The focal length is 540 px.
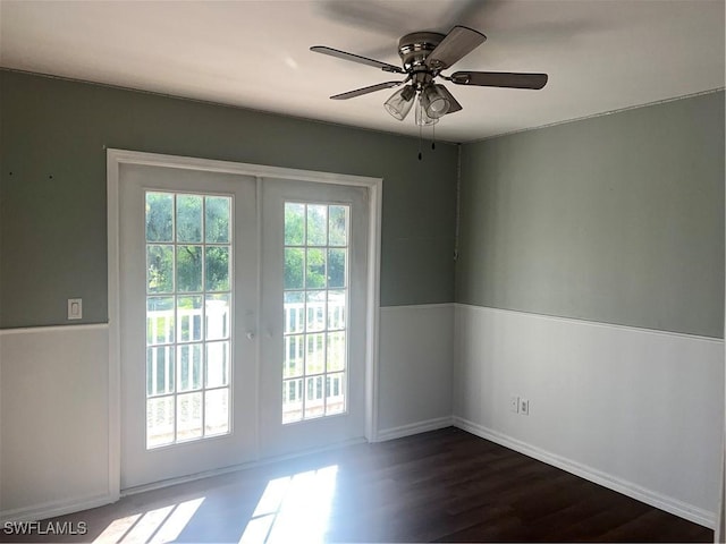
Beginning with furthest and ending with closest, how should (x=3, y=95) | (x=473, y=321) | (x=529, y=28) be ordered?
(x=473, y=321) > (x=3, y=95) > (x=529, y=28)

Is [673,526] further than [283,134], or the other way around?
[283,134]

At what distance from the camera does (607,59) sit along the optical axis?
2453 millimetres

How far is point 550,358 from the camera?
3750 millimetres

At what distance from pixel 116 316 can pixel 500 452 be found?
2.77 m

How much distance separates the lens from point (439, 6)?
1931 millimetres

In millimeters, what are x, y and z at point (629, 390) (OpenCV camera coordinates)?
(1623, 723, 3285)

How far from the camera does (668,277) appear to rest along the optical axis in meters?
3.10

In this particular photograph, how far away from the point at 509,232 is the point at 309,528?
8.13 ft

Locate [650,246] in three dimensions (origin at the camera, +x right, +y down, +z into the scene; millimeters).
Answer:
(1699, -151, 3182)

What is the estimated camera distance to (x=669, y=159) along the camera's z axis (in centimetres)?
309

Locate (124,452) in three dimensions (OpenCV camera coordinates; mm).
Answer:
(-1402, 1062, 3162)

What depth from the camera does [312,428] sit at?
388 cm

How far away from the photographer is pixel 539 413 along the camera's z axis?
3.82 meters

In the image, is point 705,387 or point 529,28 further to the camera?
point 705,387

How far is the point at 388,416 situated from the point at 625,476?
5.45 feet

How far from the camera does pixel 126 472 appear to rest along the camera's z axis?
10.4 ft

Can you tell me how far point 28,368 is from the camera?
111 inches

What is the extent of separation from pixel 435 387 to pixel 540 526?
64.1 inches

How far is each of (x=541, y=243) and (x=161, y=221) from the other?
100 inches

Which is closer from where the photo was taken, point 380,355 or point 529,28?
point 529,28

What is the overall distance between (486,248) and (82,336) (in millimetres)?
2879

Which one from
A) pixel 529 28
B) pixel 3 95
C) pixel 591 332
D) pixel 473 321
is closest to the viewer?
pixel 529 28
